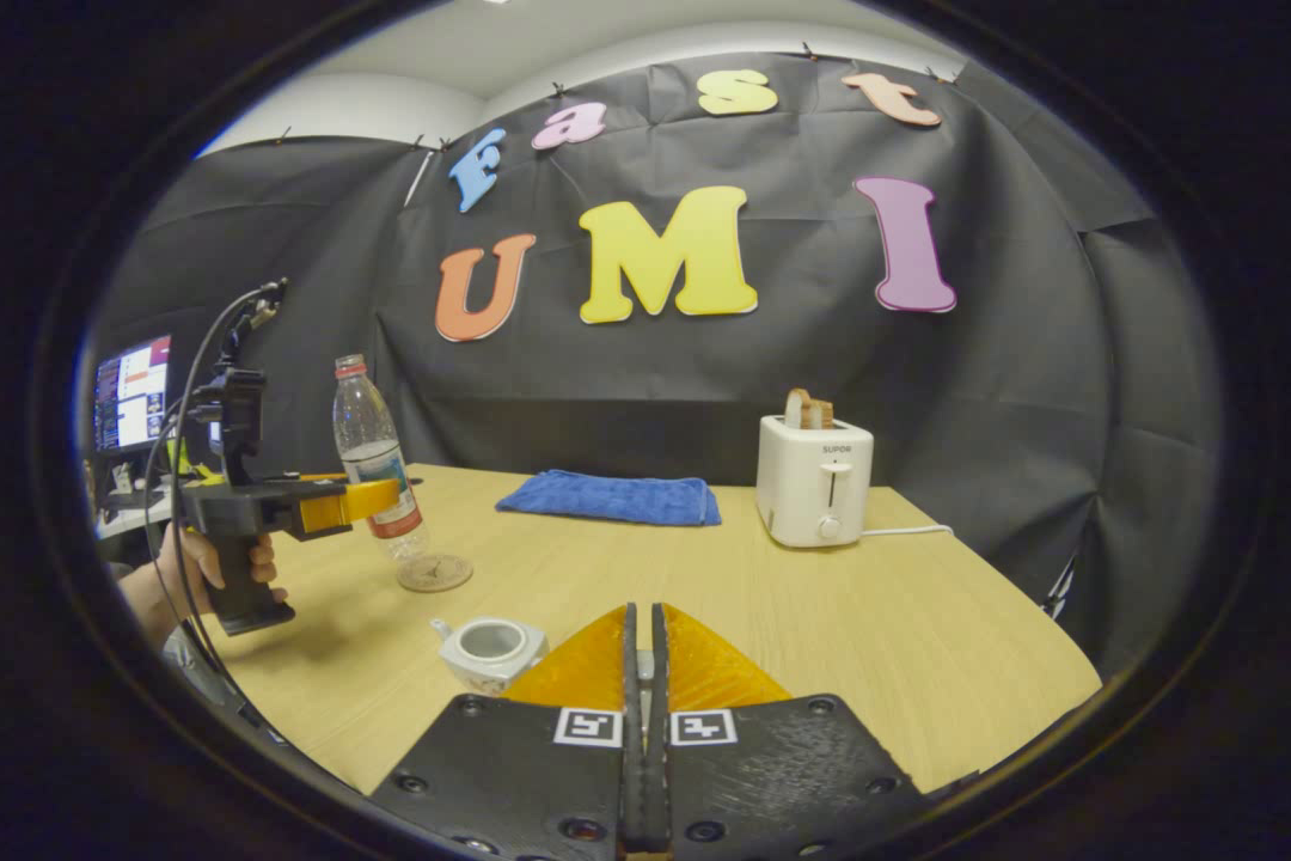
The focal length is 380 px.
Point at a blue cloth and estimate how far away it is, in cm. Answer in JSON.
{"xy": [642, 500], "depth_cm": 61.0}
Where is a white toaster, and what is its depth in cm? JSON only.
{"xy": [813, 462], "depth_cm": 41.4}
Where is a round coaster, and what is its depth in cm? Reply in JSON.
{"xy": [435, 572], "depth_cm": 37.0}
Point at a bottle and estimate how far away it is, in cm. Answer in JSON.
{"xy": [366, 438], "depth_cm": 25.6}
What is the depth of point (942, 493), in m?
0.542
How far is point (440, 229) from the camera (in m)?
0.901
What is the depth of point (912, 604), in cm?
27.9
